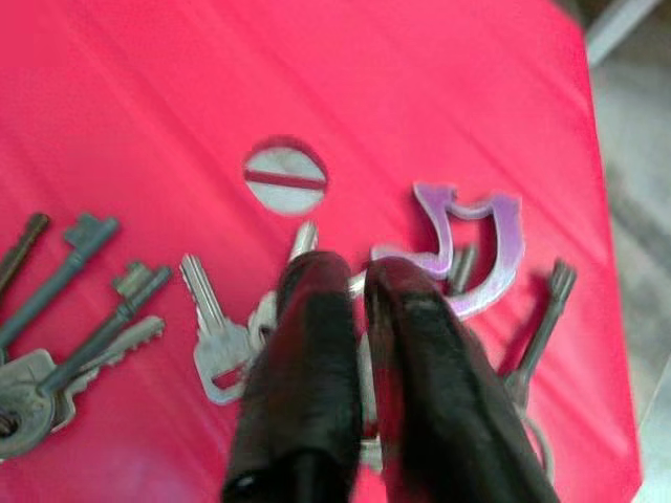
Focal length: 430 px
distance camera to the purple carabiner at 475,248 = 6.0 inches
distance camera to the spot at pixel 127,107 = 6.1 inches
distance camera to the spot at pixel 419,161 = 6.5 inches
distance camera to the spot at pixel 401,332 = 2.6 inches
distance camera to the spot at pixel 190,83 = 6.4 inches
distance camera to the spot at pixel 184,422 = 5.0 inches
